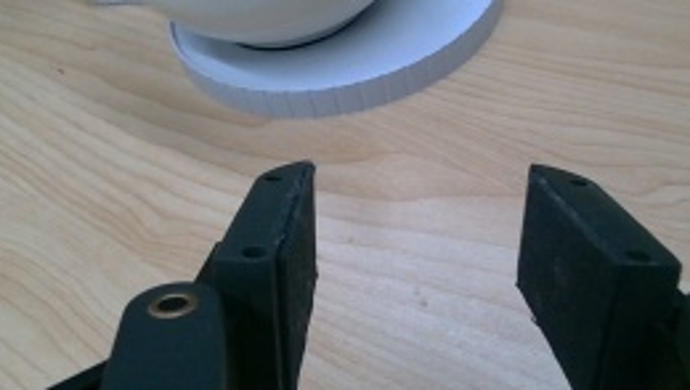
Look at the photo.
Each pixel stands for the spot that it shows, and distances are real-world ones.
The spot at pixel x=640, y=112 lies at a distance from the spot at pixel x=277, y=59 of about 15.2 cm.
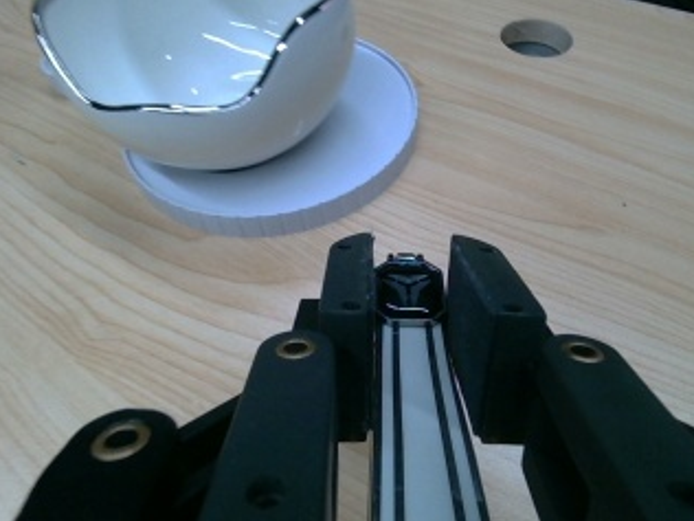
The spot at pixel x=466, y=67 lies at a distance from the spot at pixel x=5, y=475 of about 32.0 cm.
